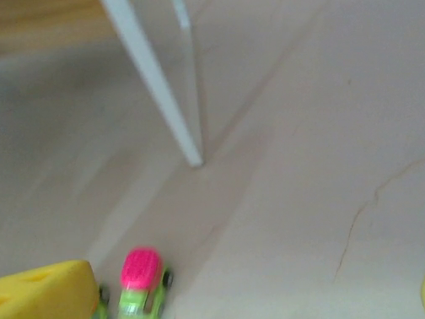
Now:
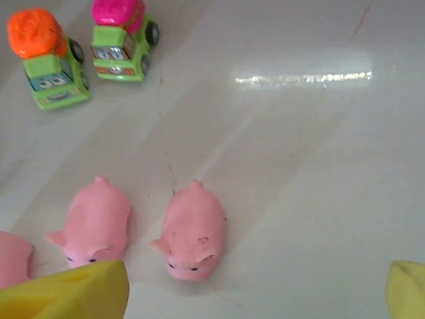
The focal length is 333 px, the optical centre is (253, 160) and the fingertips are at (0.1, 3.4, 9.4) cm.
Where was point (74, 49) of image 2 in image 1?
[102, 294]
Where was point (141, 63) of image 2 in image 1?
[158, 312]
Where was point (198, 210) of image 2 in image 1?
out of view
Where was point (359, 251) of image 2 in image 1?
out of view
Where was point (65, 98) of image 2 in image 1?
out of view
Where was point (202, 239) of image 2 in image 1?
out of view
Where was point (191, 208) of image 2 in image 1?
out of view
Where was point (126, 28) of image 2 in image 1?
[147, 288]
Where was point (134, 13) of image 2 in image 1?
[154, 274]
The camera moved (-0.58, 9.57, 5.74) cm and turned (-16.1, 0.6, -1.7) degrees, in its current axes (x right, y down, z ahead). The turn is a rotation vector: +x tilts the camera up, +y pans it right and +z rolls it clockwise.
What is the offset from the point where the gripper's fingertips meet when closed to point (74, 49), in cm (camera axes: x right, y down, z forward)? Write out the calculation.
In image 1: (102, 294)
Lens distortion: small
With the camera's turn undone = (102, 294) rotated by (16.1, -0.6, 1.7) degrees = (106, 190)
Parallax in y = 190 - 49 = 141 px
Pixels from centre = 190 - 160 = 30 px
Depth = (focal length * move down - pixels from centre * move ahead) / parallax = (333 * 9.57 - 30 * 5.74) / 141 = (3186.81 - 172.2) / 141 = 3014.61 / 141 = 21.4 cm
Right of the camera ≈ -11.7 cm
Down from the camera ≈ -7.2 cm
Offset = (right, down, depth) - fingertips = (-11.7, -7.2, 21.4) - (0.1, 3.4, 9.4) = (-11.8, -10.6, 12.0) cm
If I closed now, would that point be between the fingertips? no
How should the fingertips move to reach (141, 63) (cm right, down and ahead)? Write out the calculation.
In image 1: (158, 312)
Lens distortion: small
With the camera's turn undone = (158, 312) rotated by (16.1, -0.6, 1.7) degrees = (159, 207)
Parallax in y = 207 - 63 = 144 px
Pixels from centre = 207 - 160 = 47 px
Depth = (focal length * move down - pixels from centre * move ahead) / parallax = (333 * 9.57 - 47 * 5.74) / 144 = (3186.81 - 269.78) / 144 = 2917.03 / 144 = 20.3 cm
Right of the camera = (x - centre x) * depth / focal length = (141 - 253) * 20.3 / 333 = -6.8 cm
Down from the camera = (y - centre y) * depth / focal length = (63 - 160) * 20.3 / 333 = -5.9 cm
Offset = (right, down, depth) - fingertips = (-6.8, -5.9, 20.3) - (0.1, 3.4, 9.4) = (-6.9, -9.3, 10.9) cm
If I closed now, would that point be between the fingertips? no
